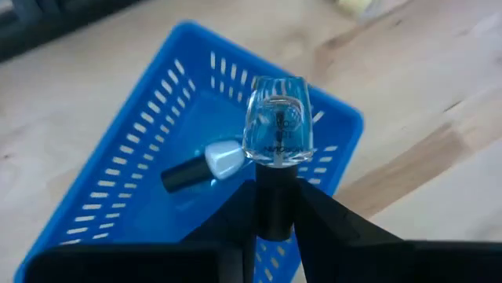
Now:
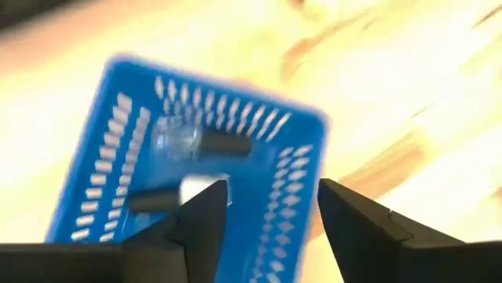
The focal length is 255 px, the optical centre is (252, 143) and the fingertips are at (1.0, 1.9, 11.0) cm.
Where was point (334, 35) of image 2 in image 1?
[367, 30]
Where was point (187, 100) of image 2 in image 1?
[235, 78]
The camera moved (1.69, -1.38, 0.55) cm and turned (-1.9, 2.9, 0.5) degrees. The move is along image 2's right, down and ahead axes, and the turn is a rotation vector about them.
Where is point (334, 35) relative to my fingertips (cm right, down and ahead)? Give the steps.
Match in image 1: (367, 30)
Lens distortion: small, but the parallax is too slight for a reliable depth
Estimated depth ≈ 19.8 cm
Right of the camera = (x − centre x) × depth / focal length = (334 − 252) × 19.8 / 255 = 6.4 cm
Down from the camera = (y − centre y) × depth / focal length = (35 − 143) × 19.8 / 255 = -8.4 cm
From the fingertips = (right, down, depth) − fingertips = (6.4, -8.4, 19.8) − (1.0, 1.9, 11.0) = (5.4, -10.3, 8.8) cm
Between the fingers? no
